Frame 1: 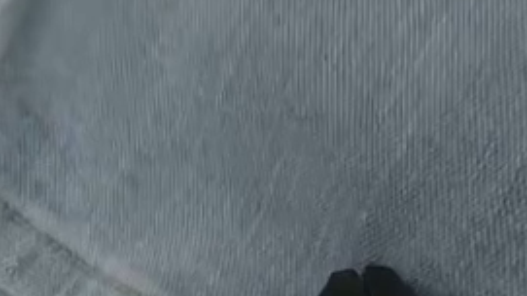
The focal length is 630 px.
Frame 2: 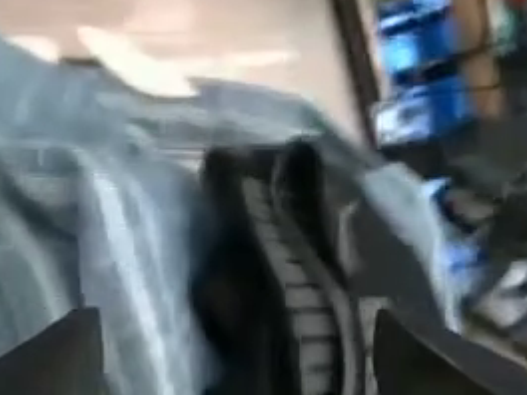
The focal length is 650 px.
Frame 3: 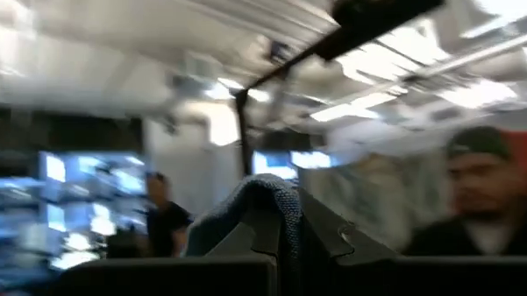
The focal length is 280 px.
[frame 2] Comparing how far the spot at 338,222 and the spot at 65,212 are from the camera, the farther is the spot at 338,222.
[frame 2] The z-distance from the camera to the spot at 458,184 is 48.3 cm.
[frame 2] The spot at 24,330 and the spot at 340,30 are 74.9 cm apart.
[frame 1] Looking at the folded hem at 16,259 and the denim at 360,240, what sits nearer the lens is the denim.
